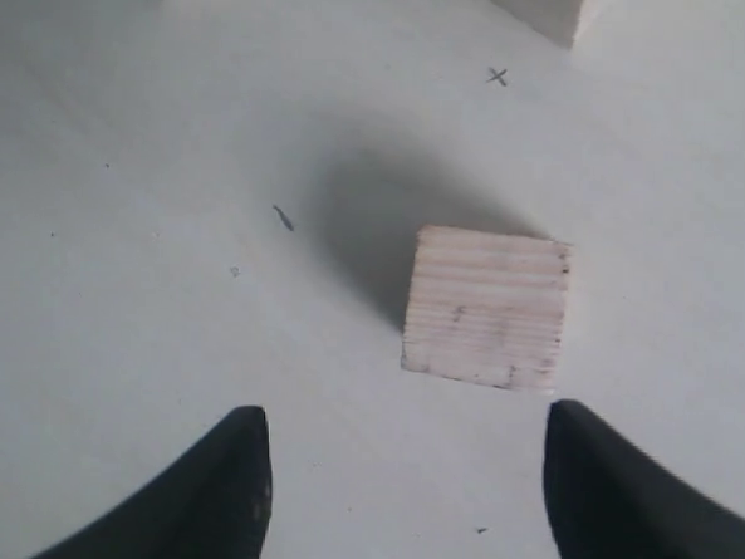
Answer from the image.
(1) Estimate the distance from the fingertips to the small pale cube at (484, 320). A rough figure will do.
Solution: About 88 mm straight-line.
